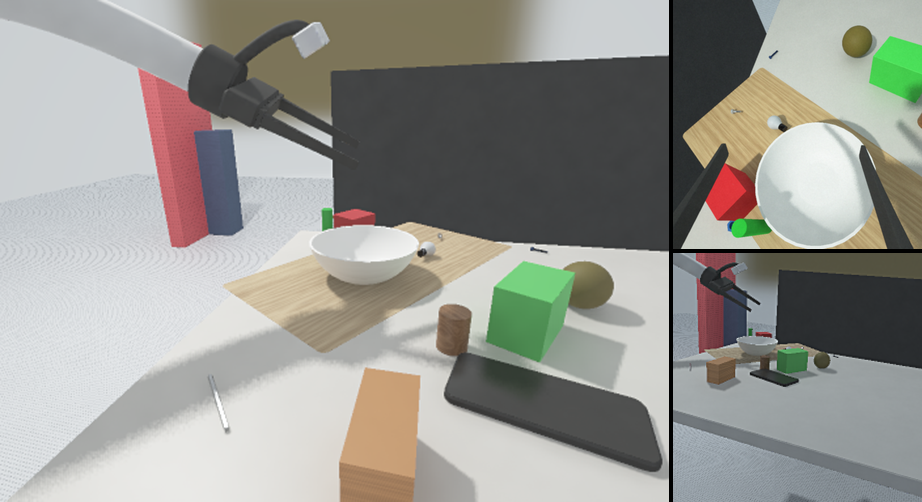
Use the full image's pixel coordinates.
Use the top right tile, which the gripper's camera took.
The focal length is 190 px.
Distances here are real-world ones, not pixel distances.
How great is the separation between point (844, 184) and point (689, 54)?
0.66 metres

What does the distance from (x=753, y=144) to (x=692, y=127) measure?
0.15 meters

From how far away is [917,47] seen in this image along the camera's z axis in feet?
0.90

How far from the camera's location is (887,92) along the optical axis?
0.32m

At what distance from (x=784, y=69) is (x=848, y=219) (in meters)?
0.31

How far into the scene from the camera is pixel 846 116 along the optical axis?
1.053ft

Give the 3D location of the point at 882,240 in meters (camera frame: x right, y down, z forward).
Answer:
(0.107, 0.146, 0.230)

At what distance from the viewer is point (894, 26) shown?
39.3cm

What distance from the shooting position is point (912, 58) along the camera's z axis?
0.27 meters

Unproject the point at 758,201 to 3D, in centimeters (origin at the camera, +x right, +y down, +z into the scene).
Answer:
(-4.8, 9.7, 23.6)

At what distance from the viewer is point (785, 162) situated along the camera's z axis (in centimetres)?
28.9

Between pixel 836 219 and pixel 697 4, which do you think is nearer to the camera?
pixel 836 219

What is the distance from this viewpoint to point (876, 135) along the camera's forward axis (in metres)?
0.29

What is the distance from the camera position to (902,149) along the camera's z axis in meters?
0.27

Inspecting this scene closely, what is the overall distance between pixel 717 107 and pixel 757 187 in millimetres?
229
